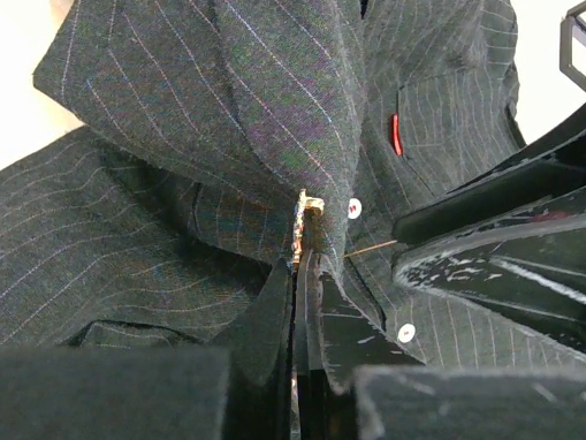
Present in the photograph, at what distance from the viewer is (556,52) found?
0.490 m

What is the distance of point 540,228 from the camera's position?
156 millimetres

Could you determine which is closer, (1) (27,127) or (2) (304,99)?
(2) (304,99)

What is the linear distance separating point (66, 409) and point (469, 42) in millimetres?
320

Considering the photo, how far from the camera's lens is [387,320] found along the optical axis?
10.89 inches

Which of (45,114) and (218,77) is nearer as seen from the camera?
(218,77)

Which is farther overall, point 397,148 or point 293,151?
point 397,148

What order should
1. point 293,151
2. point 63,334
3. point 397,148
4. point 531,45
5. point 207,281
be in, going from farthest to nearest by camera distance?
point 531,45
point 397,148
point 207,281
point 63,334
point 293,151

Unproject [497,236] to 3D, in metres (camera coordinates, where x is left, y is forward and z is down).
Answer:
(-0.068, 0.164, 0.006)

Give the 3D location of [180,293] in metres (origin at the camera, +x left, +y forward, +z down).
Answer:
(0.046, 0.204, 0.030)

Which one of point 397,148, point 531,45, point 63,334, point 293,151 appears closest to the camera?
point 293,151

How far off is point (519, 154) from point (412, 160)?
0.366ft

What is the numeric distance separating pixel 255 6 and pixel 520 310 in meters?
0.141

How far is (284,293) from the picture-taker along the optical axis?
110 mm

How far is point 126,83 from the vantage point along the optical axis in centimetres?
16.8

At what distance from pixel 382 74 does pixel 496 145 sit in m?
0.170

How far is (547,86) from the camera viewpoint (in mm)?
462

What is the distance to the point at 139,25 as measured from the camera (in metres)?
0.165

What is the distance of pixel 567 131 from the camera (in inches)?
6.96

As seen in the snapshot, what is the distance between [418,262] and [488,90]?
25.4cm

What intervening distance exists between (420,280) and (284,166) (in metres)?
0.070

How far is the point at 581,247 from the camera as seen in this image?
0.159 metres

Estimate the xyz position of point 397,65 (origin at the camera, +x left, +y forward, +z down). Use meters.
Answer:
(-0.057, 0.266, -0.084)
